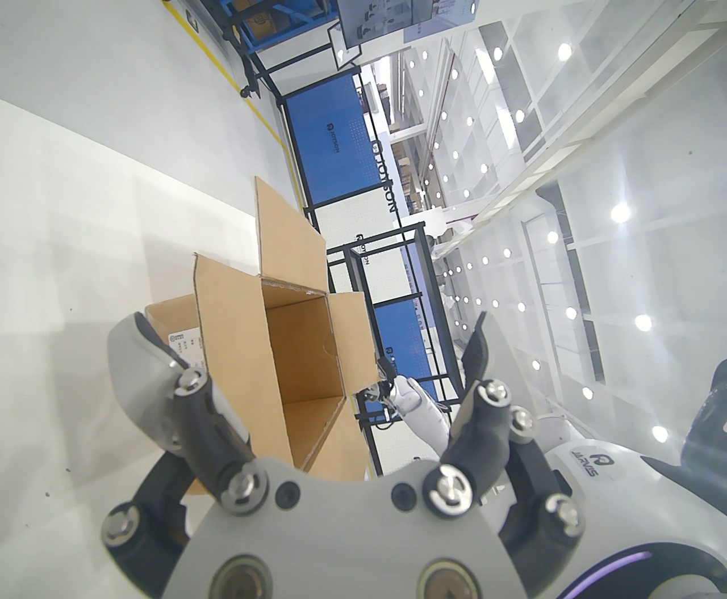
The range from the camera to the spot at pixel (194, 243) is 44 centimetres.
Measured in 3D, the distance from the spot at pixel (598, 47) to the spot at pixel (194, 243) is 485 centimetres.
Of the pair the spot at pixel (598, 47) and the spot at pixel (180, 201), the one farther out is the spot at pixel (598, 47).
Of the spot at pixel (295, 17) and the spot at pixel (450, 20), the shallower in depth is the spot at pixel (295, 17).
